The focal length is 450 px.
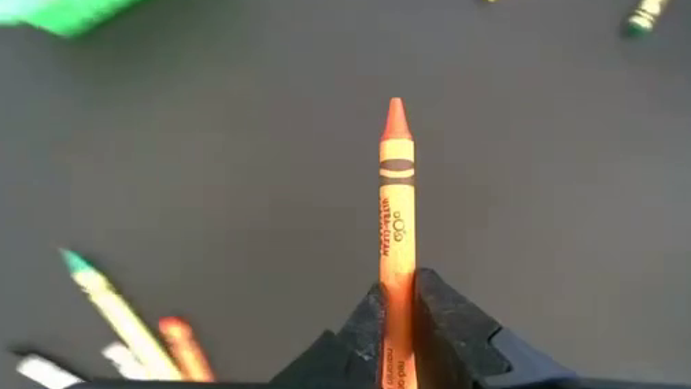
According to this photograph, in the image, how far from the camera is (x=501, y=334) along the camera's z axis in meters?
0.070

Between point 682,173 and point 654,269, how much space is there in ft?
0.211

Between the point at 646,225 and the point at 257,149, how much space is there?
0.241m

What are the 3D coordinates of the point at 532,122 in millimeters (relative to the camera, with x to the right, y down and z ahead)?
(107, -41, 257)

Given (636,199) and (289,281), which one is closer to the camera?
(289,281)

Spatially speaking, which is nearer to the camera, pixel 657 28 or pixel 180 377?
pixel 180 377

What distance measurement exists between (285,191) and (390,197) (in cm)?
12.4

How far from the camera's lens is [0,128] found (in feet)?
0.626

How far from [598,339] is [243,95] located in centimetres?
24.8

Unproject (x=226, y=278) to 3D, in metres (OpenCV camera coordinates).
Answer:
(-0.057, 0.041, 0.212)

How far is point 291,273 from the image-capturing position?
0.220 metres

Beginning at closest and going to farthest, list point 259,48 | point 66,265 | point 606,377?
1. point 66,265
2. point 259,48
3. point 606,377

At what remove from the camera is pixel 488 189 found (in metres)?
0.249

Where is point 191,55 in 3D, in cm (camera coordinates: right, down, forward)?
(-7.3, -6.6, 21.2)

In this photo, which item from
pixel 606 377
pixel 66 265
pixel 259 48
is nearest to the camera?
pixel 66 265

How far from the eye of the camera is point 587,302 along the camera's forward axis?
26.3 centimetres

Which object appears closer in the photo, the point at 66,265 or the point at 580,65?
the point at 66,265

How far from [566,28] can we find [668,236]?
5.72 inches

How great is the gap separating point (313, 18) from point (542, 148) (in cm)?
14.7

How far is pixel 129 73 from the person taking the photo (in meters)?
0.205

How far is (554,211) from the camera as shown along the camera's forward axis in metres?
0.259

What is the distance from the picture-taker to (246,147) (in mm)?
216

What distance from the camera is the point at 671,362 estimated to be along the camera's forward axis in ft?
0.912
